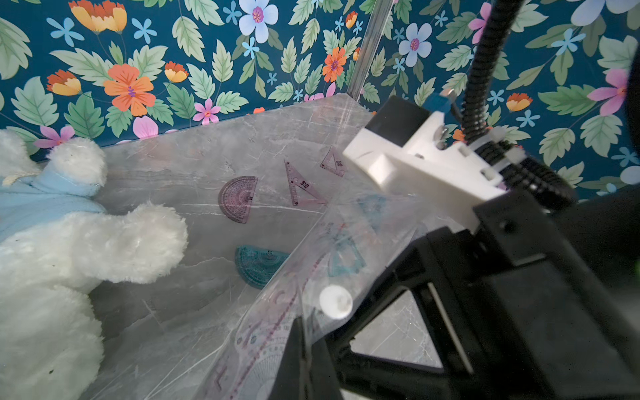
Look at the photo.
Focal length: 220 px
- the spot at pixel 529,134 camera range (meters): 0.478
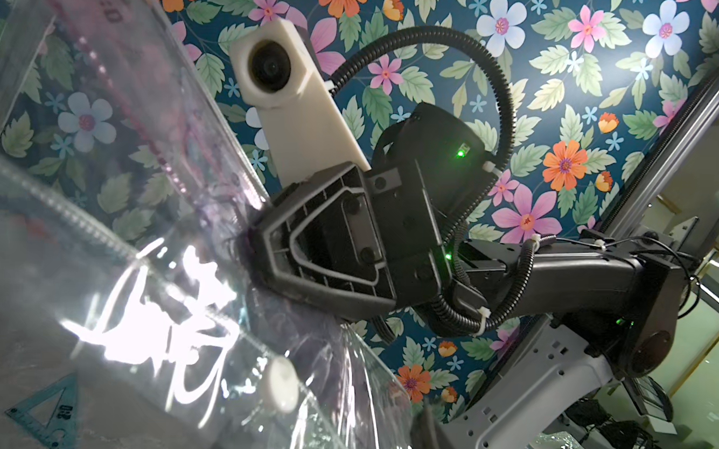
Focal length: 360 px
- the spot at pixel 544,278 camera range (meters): 0.311
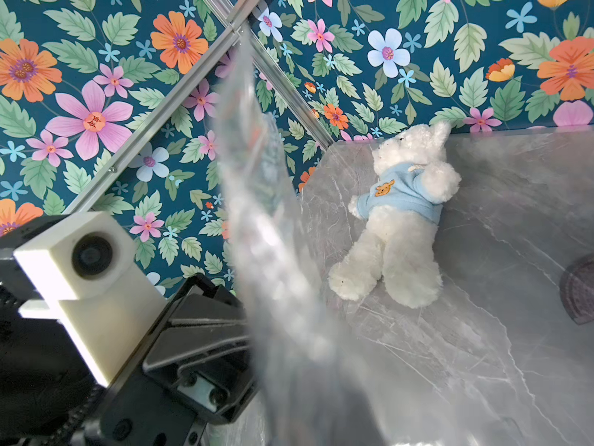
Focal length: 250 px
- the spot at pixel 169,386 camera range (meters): 0.128
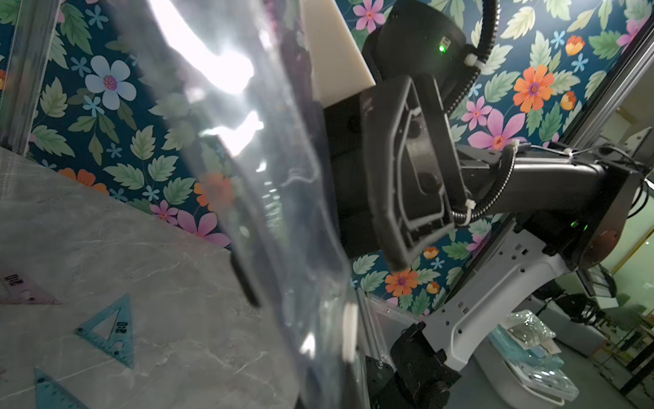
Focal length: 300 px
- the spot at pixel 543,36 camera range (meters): 0.582
